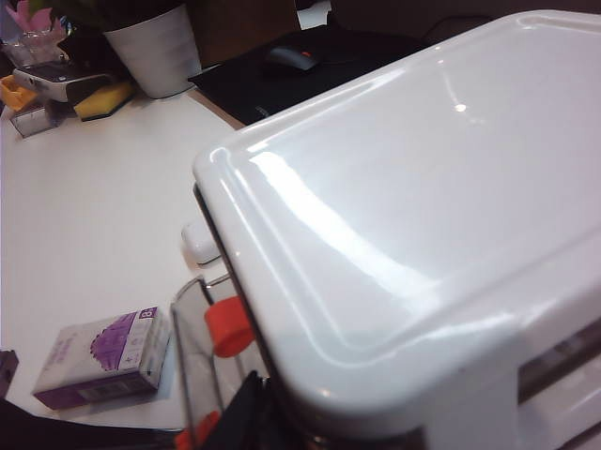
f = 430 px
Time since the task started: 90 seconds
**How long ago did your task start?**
The task started 90 seconds ago.

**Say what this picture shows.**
A large glossy white object with rounded corners stands on a white table, with a small box and other items nearby.

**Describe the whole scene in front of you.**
A big, shiny white object with rounded corners fills the right side of the view, and part of a gripper with red pieces is near the bottom. On the white tabletop to the left are a white and purple box and a small white rounded item. Farther back are a white pot, a yellow item and a computer mouse on a dark surface.

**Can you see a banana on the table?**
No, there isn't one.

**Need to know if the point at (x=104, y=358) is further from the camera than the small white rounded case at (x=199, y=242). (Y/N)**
N.

